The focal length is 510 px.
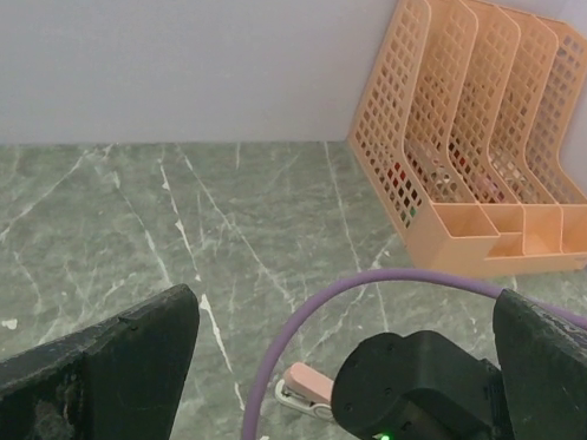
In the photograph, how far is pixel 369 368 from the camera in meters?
0.272

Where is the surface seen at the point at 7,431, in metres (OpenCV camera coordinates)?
(-0.039, 0.029, 0.075)

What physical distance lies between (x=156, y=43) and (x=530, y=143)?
62.7cm

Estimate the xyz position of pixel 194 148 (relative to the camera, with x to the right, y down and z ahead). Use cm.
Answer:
(-13.9, -10.3, 76.4)

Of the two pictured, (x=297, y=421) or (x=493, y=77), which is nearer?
(x=297, y=421)

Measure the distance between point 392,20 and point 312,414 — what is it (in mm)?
557

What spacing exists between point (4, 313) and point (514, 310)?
51.6 centimetres

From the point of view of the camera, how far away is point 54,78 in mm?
651

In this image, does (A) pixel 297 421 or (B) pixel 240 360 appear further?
(B) pixel 240 360

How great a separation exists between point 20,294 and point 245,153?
359 mm

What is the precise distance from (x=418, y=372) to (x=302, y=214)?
0.485m

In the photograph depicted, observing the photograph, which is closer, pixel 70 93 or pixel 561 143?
pixel 70 93

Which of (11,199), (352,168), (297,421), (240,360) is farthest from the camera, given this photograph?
(352,168)

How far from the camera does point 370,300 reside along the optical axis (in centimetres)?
63.0

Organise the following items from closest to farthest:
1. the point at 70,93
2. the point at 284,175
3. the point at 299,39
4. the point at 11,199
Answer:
the point at 11,199 < the point at 70,93 < the point at 299,39 < the point at 284,175

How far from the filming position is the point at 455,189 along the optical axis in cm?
79.8

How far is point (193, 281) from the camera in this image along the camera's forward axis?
0.593m

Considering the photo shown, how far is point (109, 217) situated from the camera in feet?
2.077

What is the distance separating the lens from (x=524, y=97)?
2.598ft

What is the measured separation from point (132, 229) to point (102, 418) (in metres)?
0.549

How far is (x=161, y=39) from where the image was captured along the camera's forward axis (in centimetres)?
66.0

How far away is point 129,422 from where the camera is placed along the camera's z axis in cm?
11.0

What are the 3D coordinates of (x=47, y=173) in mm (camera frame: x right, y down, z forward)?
(-292, -55, 660)
